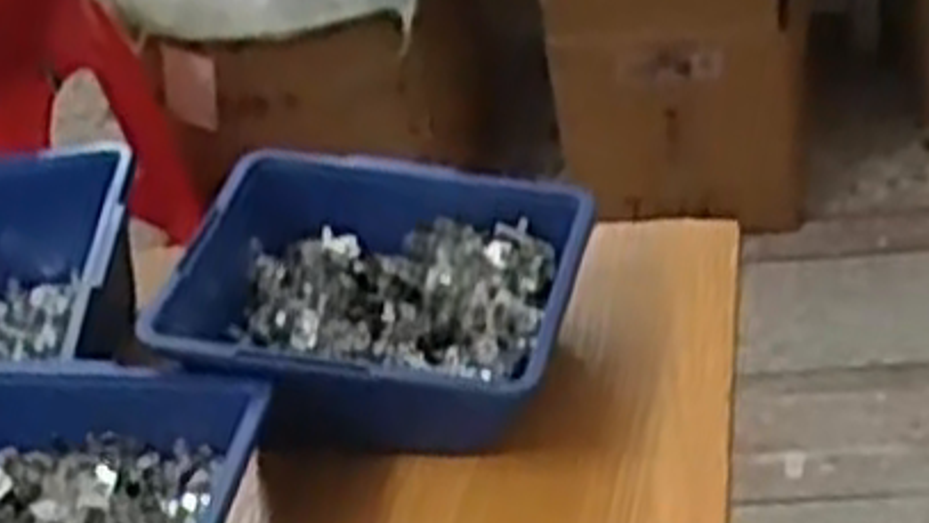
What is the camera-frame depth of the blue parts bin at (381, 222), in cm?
55.4
